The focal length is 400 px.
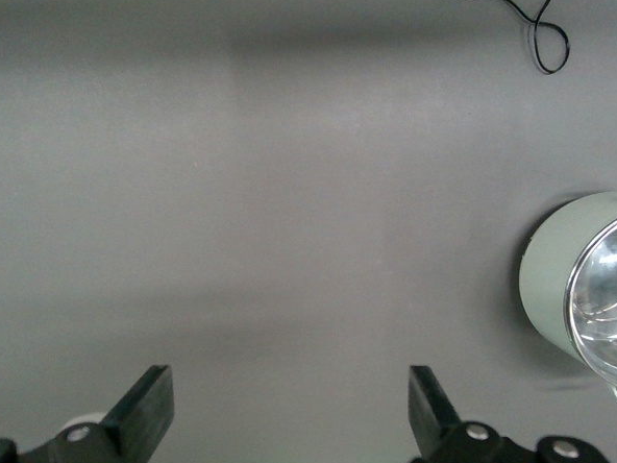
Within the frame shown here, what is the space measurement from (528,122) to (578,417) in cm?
49.3

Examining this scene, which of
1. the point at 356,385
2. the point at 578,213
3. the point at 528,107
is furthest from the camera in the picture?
the point at 356,385

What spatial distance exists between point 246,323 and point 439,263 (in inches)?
12.36

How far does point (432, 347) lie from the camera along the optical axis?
0.640m

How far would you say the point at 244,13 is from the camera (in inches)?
22.11

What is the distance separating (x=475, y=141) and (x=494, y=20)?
0.546ft

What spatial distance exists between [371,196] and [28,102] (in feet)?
1.692

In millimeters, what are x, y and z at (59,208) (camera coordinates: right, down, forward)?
(-375, -35, 604)

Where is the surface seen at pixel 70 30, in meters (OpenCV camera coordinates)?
(-0.334, -0.281, 0.565)

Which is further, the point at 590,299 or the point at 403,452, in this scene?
the point at 403,452

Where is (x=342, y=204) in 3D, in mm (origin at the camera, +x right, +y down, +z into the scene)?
(50, -39, 604)

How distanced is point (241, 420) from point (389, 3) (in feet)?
2.217

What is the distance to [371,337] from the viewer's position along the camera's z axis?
0.637 m

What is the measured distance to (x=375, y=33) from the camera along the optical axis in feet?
1.858

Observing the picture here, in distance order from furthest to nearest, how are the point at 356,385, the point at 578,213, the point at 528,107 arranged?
the point at 356,385
the point at 528,107
the point at 578,213

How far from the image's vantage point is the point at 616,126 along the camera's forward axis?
0.586 metres

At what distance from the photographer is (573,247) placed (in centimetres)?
50.8

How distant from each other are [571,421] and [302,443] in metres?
0.451

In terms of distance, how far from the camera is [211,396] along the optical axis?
65.3 centimetres

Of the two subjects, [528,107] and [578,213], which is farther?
[528,107]

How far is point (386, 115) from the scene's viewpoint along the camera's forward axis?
584mm

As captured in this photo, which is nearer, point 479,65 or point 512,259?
point 479,65

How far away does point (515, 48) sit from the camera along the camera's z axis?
569mm
